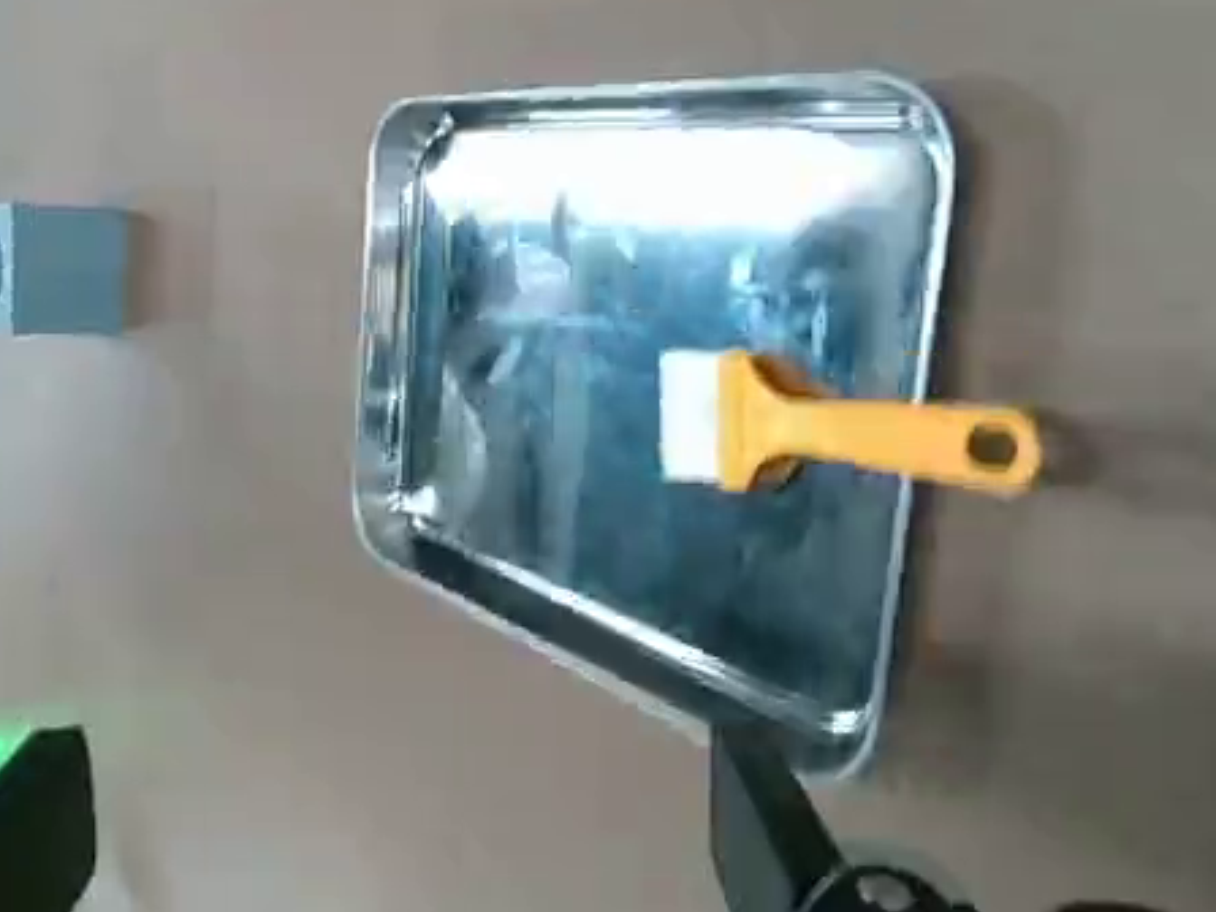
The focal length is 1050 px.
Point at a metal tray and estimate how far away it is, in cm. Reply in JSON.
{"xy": [563, 234], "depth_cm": 40.4}
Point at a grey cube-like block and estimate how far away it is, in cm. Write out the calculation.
Pixel: (44, 261)
Opposite edges: (48, 207), (48, 332)
Size in the image = 332 - 207 = 125 px
Actual size ≈ 8.6 cm
Depth = focal length * actual size / size in the image = 1050 * 8.6 / 125 = 72.2 cm
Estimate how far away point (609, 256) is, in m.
0.385
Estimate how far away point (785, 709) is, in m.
0.327
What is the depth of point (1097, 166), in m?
0.257
